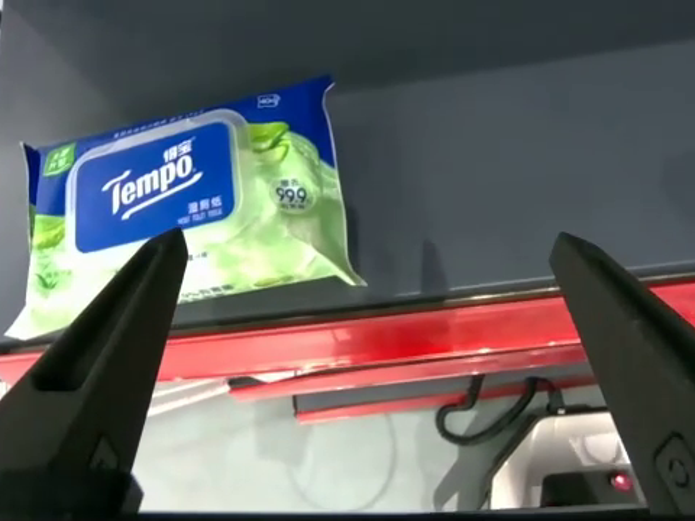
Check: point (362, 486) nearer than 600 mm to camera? no
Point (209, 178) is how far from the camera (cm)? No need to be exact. About 24 cm from the camera.
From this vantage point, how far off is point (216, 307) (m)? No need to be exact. 0.27 m.
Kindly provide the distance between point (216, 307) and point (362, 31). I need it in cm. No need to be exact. Roughly 20 cm.
